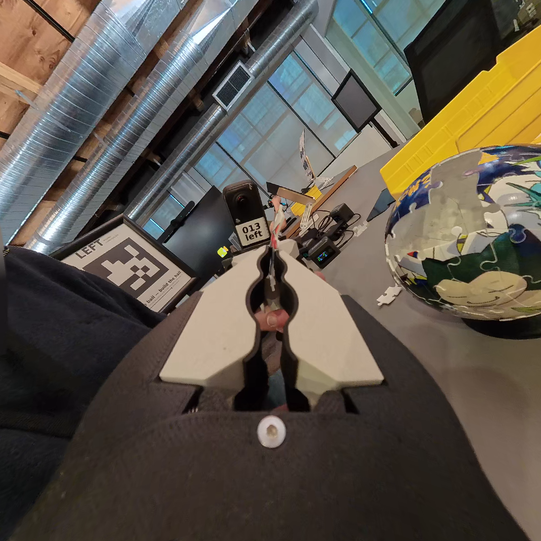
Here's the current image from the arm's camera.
Who is nearer to the camera, the spot at pixel (53,196) or the spot at pixel (224,170)?
spot at pixel (53,196)
At what distance from the camera does the spot at pixel (410,332) appear, in feet? Number only.
0.8
What distance separates the spot at pixel (261,27) from the spot at pixel (410,332), in feet? Number only.
18.7
Find the depth of the spot at pixel (261,27). Give it in feet. Number only.
13.2
How far off is the spot at pixel (285,143) from whoever took this picture, in feet? Number only.
16.0
